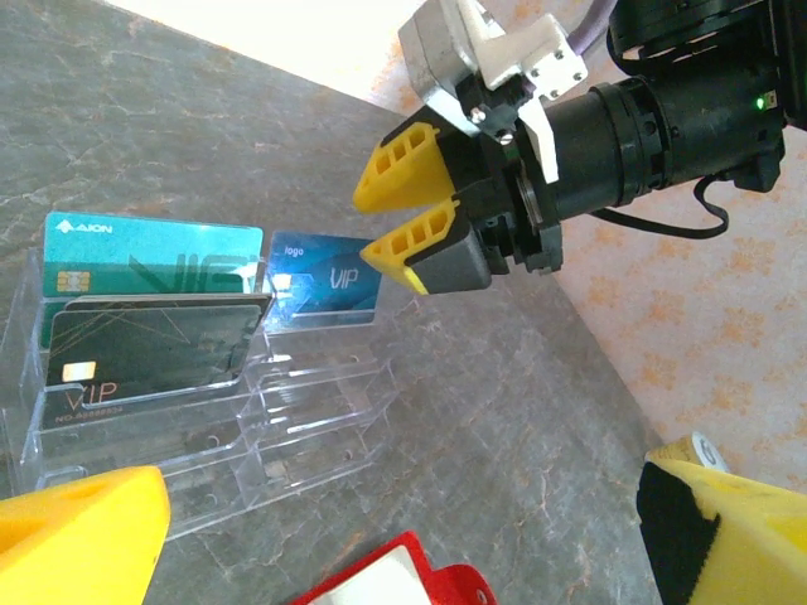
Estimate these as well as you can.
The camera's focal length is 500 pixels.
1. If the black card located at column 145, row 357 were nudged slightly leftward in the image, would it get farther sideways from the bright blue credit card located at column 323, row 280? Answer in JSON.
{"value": "yes"}
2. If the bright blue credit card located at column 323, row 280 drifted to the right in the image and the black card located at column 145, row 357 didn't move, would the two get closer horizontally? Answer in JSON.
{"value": "no"}
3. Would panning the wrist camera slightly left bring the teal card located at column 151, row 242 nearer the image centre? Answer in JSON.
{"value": "yes"}
